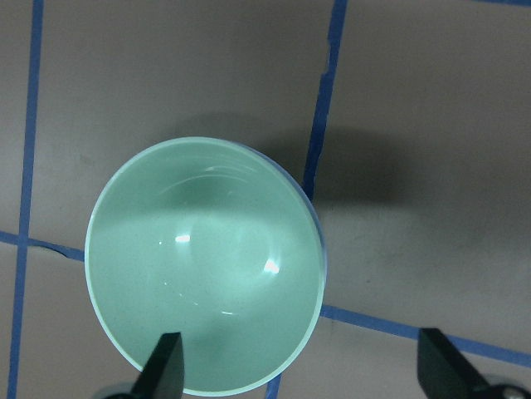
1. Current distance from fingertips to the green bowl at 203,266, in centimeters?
14.3 centimeters.
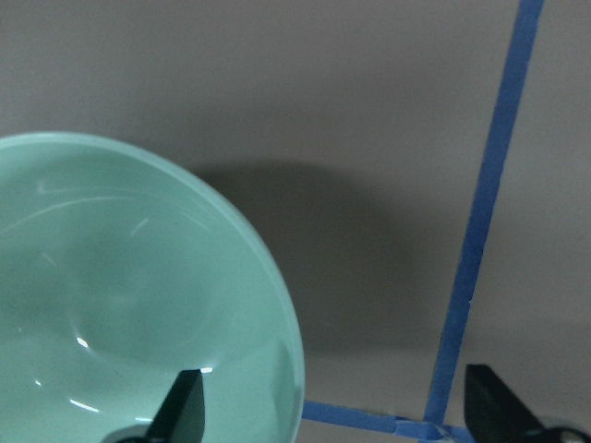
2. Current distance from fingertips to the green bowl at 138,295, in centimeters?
9.4 centimeters.
